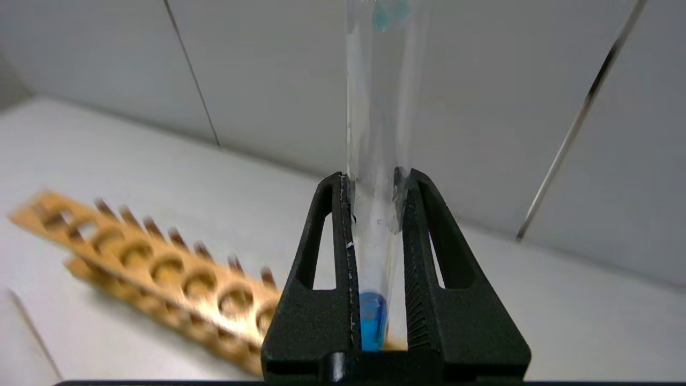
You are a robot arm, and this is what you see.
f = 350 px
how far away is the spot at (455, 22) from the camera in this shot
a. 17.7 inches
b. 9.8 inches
b.
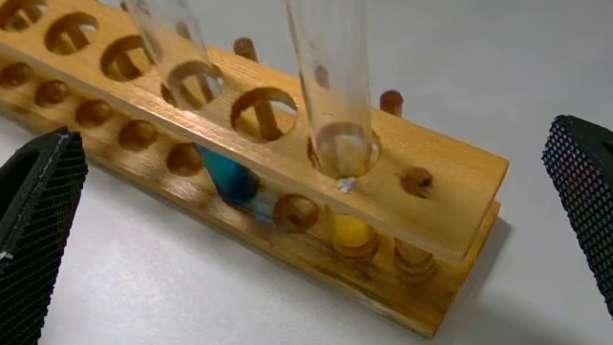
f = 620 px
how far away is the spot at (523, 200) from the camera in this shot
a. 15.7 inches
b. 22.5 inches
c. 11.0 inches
c.
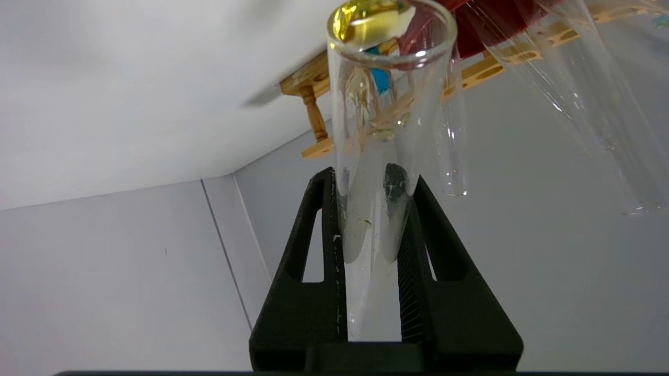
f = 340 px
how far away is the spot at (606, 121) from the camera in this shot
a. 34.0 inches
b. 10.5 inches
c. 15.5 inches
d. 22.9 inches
c.
